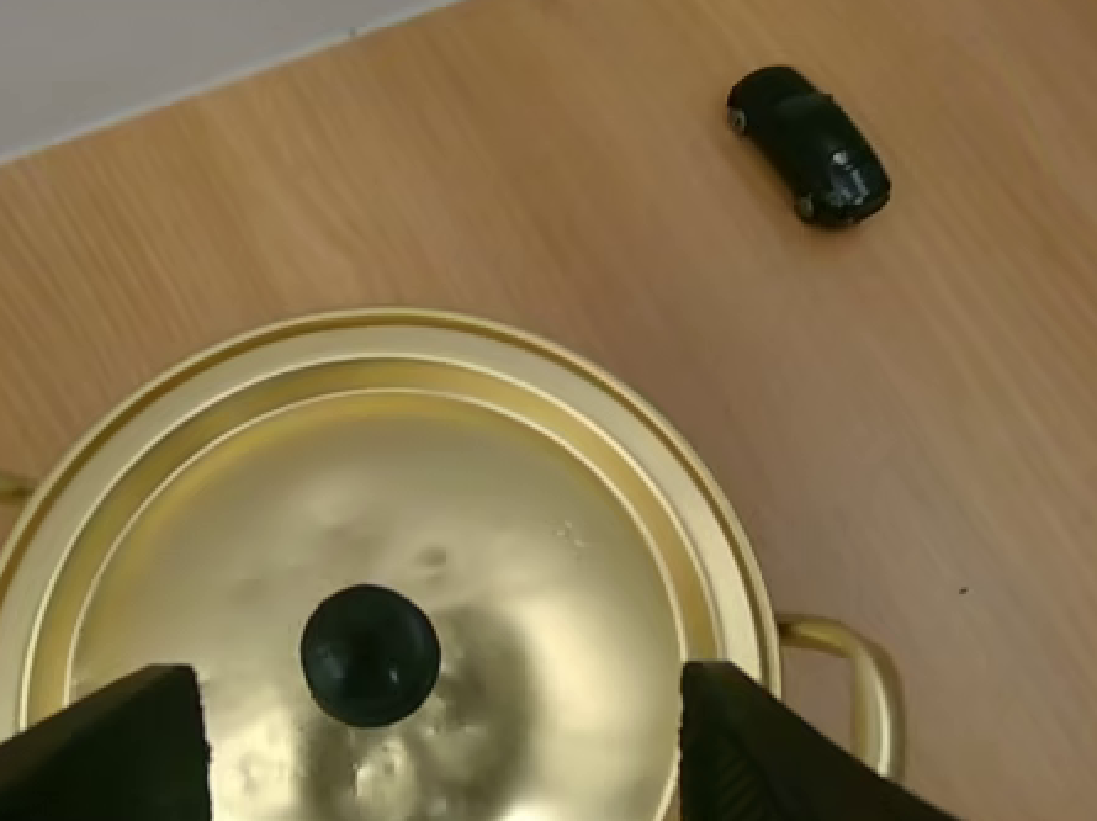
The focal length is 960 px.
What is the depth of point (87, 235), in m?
0.31
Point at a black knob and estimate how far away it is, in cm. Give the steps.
Position in the image: (371, 654)
Edges: (319, 706), (418, 606)
Size in pixels = √((418 - 319)² + (706 - 606)²) = 141 px
Physical size ≈ 2.5 cm
Depth = focal length · physical size / size in pixels = 960 · 2.5 / 141 = 17.0 cm
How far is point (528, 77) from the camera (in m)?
0.34
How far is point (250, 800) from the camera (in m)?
0.19
